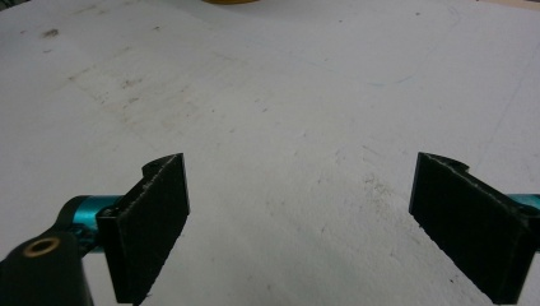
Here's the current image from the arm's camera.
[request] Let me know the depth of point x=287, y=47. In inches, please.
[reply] 11 inches
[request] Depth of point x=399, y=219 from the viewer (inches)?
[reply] 6 inches
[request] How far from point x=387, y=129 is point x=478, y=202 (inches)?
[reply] 5 inches
